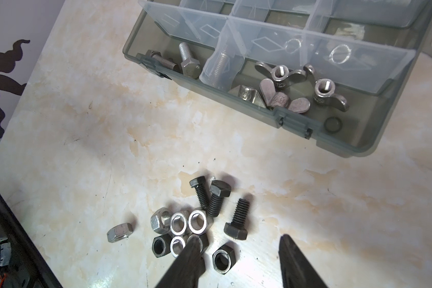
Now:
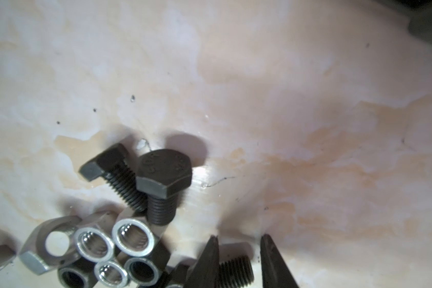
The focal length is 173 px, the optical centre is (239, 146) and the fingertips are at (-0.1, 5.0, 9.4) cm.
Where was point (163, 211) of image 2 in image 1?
[216, 207]
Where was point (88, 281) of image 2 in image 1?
[165, 249]
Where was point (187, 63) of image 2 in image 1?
[237, 148]
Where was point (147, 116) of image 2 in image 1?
[218, 167]
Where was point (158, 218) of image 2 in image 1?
[212, 210]
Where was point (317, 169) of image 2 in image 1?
[288, 200]
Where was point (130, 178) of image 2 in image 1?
[204, 191]
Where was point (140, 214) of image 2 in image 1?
[203, 209]
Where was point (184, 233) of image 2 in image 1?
[219, 230]
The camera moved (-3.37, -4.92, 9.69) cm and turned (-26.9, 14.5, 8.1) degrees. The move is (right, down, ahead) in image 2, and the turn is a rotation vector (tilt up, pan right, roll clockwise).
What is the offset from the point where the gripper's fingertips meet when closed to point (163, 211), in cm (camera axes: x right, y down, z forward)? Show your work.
Match in image 1: (216, 207)
Lens distortion: small
Corrected for the turn = (216, 207) rotated by (26.9, -14.5, -8.1) degrees = (174, 130)
Parallax in y = 130 - 211 = -81 px
Pixels from centre = 130 - 146 = -16 px
Depth = (focal length × move down - pixels from centre × move ahead) / parallax = (173 × (-4.92) - (-16) × 9.69) / (-81) = (-851.16 - (-155.04)) / (-81) = -696.12 / (-81) = 8.6 cm
Right of the camera ≈ -3.8 cm
Down from the camera ≈ 3.0 cm
Offset = (right, down, depth) - fingertips = (-3.8, 3.0, 8.6) - (-0.1, 5.0, 9.4) = (-3.7, -2.0, -0.8) cm
Would closing now pinch that exact spot? no
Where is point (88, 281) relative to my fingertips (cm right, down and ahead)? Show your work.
Match in image 1: (165, 249)
Lens distortion: small
Corrected for the turn = (165, 249) rotated by (26.9, -14.5, -8.1) degrees = (134, 176)
Parallax in y = 176 - 281 = -105 px
Pixels from centre = 176 - 146 = 30 px
Depth = (focal length × move down - pixels from centre × move ahead) / parallax = (173 × (-4.92) - 30 × 9.69) / (-105) = (-851.16 - 290.7) / (-105) = -1141.86 / (-105) = 10.9 cm
Right of the camera ≈ -9.5 cm
Down from the camera ≈ 8.0 cm
Offset = (right, down, depth) - fingertips = (-9.5, 8.0, 10.9) - (-0.1, 5.0, 9.4) = (-9.4, 3.0, 1.5) cm
Would closing now pinch that exact spot? no
